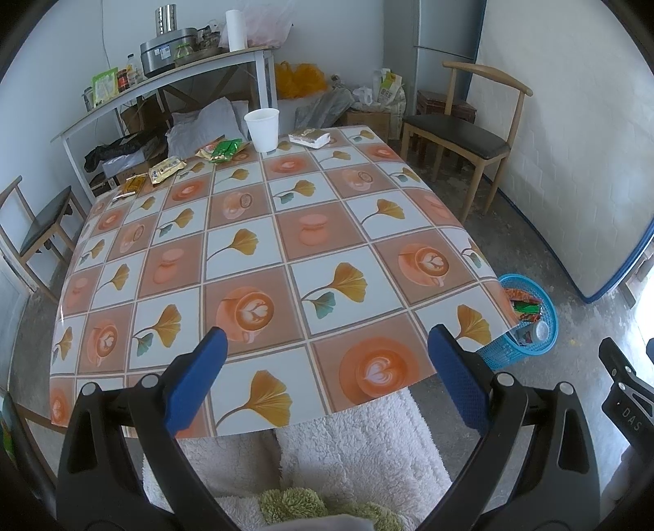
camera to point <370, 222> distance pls 12.6 in.
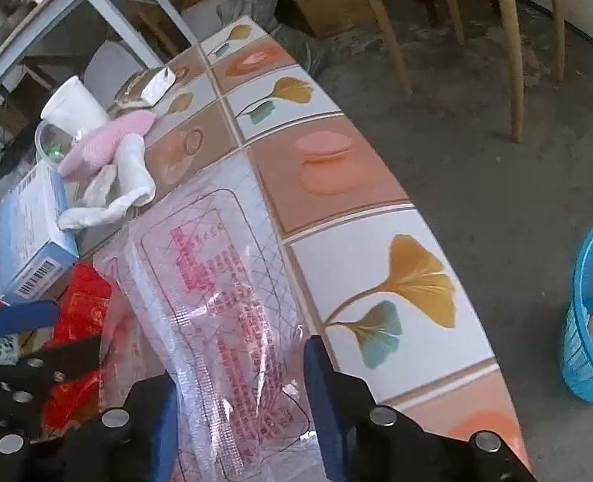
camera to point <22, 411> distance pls 3.6 in.
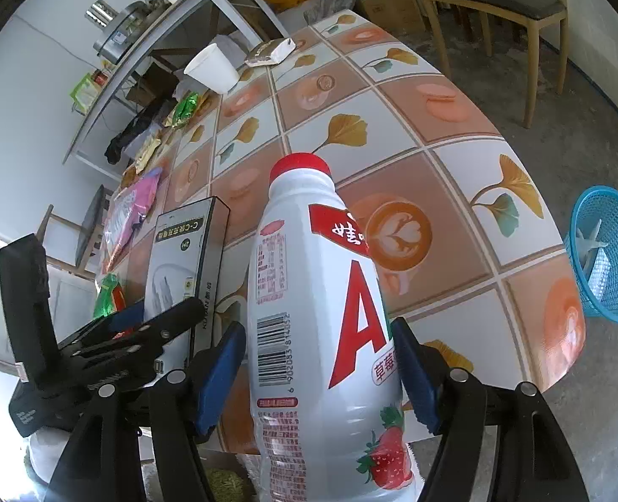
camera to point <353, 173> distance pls 6.8 in.
